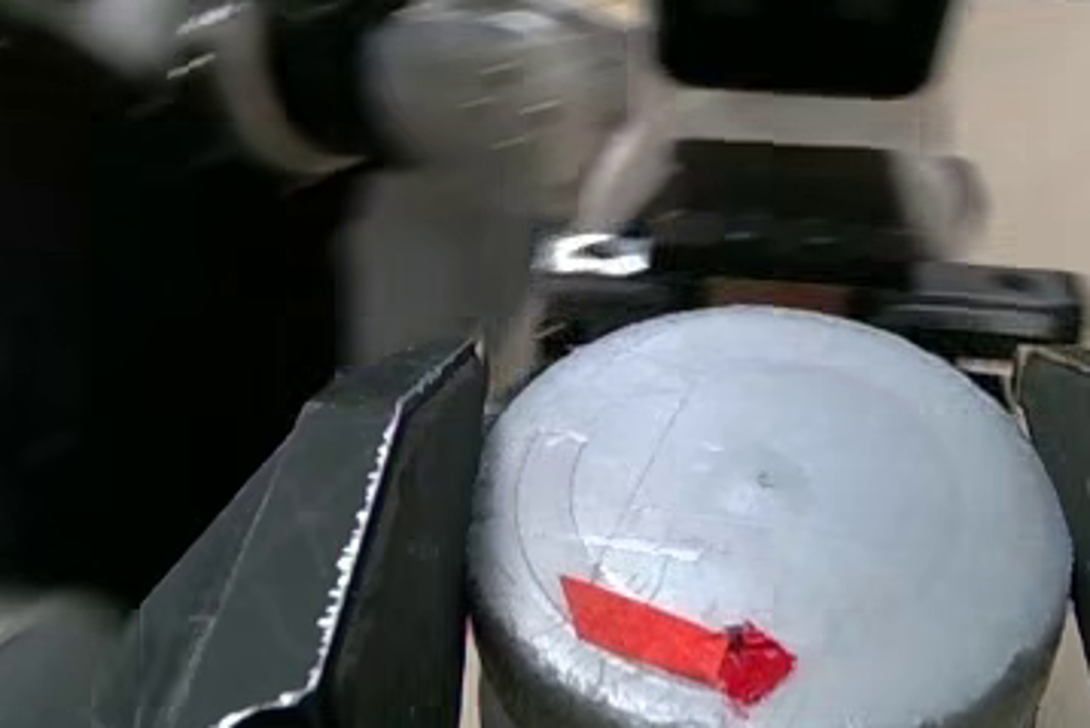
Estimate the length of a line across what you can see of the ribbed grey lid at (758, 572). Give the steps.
Real size ≈ 4.2 cm
Opposite edges: (473, 572), (1067, 572)
Apparent size = 1067 − 473 = 594 px
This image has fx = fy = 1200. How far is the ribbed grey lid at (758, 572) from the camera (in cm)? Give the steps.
Distance = focal length × real size ÷ apparent size = 1200 × 4.2 ÷ 594 = 8.5 cm
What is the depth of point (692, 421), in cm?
9.4
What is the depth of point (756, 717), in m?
0.074
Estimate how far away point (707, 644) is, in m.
0.078
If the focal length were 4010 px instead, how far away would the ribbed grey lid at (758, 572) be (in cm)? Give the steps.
Distance = focal length × real size ÷ apparent size = 4010 × 4.2 ÷ 594 = 28.4 cm
